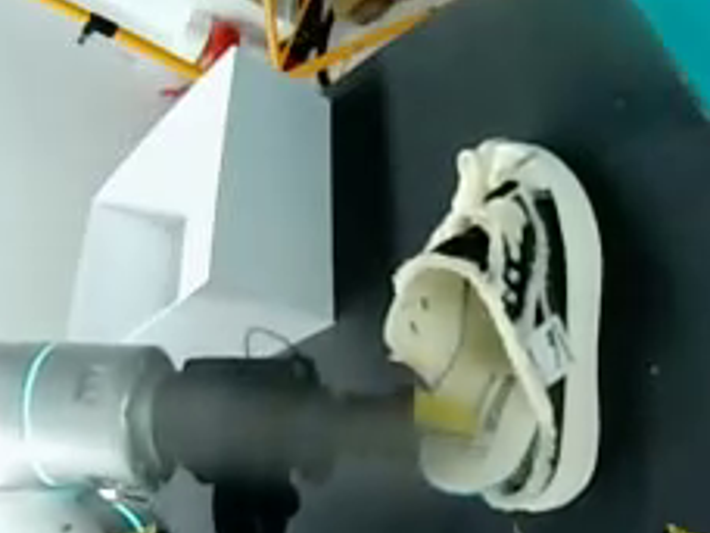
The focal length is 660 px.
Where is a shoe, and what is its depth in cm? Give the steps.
Pixel: (493, 319)
Edge pixels: (387, 323), (596, 327)
Span in pixels = √((596 − 387)² + (327 − 323)²) = 209 px
Physical span ≈ 13.1 cm
Distance = focal length × physical span / span in pixels = 660 × 13.1 / 209 = 41.4 cm
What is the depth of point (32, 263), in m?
1.620
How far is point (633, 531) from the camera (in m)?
0.372
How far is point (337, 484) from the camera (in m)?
0.560
